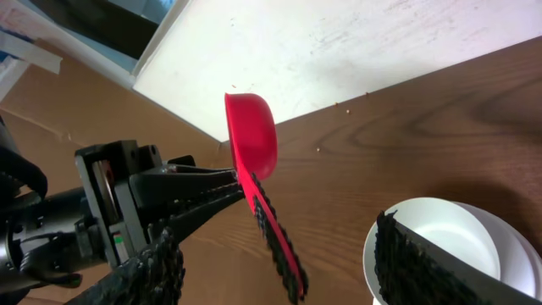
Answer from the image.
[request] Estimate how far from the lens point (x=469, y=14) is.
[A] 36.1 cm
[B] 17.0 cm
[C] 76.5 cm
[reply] A
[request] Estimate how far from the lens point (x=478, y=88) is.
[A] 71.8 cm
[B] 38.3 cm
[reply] B
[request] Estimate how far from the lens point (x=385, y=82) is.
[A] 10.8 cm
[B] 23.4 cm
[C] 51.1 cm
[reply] C
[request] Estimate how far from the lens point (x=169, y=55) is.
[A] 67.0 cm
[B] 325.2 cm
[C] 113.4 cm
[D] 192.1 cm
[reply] A
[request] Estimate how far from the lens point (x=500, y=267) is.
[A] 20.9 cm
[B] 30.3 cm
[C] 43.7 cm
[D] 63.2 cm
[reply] A
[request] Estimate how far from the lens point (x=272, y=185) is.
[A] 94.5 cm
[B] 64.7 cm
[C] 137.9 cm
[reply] B
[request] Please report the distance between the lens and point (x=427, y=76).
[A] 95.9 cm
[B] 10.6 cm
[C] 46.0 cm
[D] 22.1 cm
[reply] C
